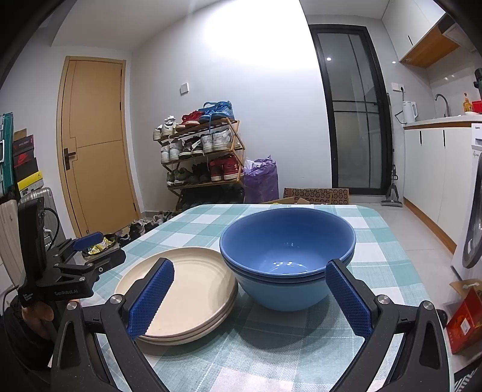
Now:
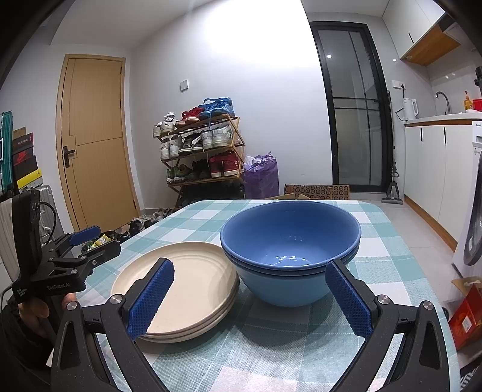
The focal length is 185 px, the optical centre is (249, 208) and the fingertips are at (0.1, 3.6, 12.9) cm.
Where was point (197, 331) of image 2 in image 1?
[197, 334]
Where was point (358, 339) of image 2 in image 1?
[353, 343]
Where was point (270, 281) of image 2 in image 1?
[268, 287]
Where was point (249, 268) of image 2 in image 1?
[247, 275]
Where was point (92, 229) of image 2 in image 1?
[95, 235]
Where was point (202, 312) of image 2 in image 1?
[202, 315]
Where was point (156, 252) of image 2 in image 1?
[158, 257]
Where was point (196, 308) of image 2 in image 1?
[196, 312]
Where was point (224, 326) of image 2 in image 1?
[224, 329]
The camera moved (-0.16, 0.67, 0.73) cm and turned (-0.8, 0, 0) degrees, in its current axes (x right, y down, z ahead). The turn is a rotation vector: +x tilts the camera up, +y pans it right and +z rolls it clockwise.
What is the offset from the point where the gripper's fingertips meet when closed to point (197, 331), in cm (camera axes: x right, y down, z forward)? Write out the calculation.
In image 1: (197, 334)
Lens distortion: too large to triangulate
Depth by eye ≈ 15.5 cm
Right of the camera ≈ -5.4 cm
Down from the camera ≈ 12.7 cm
Offset = (right, down, depth) - fingertips = (-5.4, 12.7, 15.5) - (0.1, 3.6, 12.9) = (-5.5, 9.1, 2.6) cm
Between the fingers? no
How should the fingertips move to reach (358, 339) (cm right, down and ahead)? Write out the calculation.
In image 1: (353, 343)
Lens distortion: too large to triangulate
Depth by eye ≈ 13.9 cm
Right of the camera ≈ 12.0 cm
Down from the camera ≈ 14.5 cm
Offset = (right, down, depth) - fingertips = (12.0, 14.5, 13.9) - (0.1, 3.6, 12.9) = (11.9, 10.9, 1.0) cm
Between the fingers? no
